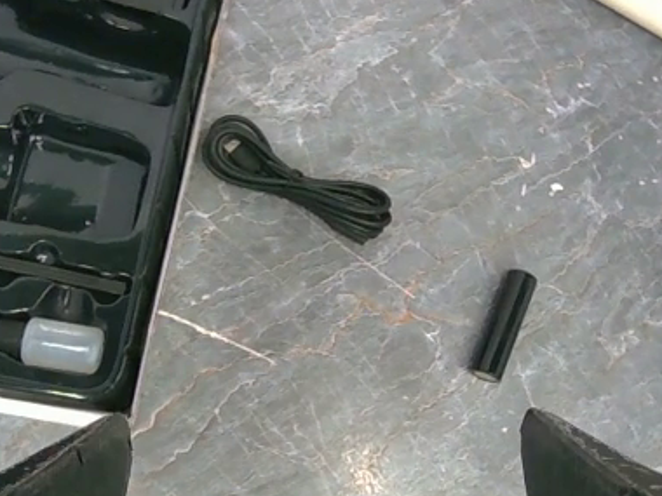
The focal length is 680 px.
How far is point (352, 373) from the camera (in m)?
0.38
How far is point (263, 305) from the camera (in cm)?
36.7
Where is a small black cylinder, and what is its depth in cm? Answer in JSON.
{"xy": [514, 294], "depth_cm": 39.2}
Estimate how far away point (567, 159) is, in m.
0.43
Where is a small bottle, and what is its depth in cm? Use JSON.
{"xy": [40, 341], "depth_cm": 28.6}
